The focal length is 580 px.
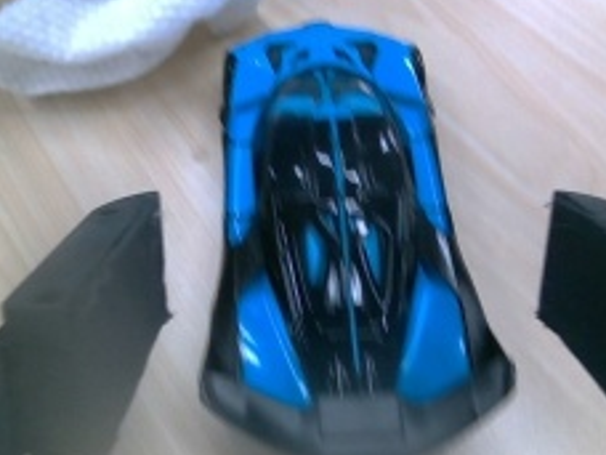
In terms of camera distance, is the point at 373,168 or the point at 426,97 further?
the point at 426,97

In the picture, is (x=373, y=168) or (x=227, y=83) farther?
(x=227, y=83)

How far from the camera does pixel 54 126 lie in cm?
20.6

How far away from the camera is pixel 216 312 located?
14.0cm

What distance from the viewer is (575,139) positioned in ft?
0.656

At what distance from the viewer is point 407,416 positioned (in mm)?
124

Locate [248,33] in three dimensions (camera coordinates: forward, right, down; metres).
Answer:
(0.230, -0.022, -0.079)

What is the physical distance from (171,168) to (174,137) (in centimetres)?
1.4

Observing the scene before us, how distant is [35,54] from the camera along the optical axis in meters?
0.181

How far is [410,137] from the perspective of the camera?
0.171 m

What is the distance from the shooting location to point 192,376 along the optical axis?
0.160m

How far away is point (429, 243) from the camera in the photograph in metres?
0.148

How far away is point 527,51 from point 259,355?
0.165 meters

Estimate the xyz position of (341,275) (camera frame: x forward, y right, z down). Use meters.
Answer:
(0.142, 0.009, 0.011)

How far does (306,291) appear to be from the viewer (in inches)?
5.56

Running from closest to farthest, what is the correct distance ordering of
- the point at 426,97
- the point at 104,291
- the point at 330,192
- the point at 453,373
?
1. the point at 104,291
2. the point at 453,373
3. the point at 330,192
4. the point at 426,97

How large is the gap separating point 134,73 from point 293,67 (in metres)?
0.057

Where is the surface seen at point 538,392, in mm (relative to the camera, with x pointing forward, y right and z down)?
(157, 63, 44)

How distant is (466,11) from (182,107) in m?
0.124

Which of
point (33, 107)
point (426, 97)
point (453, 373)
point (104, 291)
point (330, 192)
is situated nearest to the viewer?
point (104, 291)

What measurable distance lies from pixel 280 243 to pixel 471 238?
6.7cm

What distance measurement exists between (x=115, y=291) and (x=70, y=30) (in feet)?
0.458

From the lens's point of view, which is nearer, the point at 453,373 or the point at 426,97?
the point at 453,373
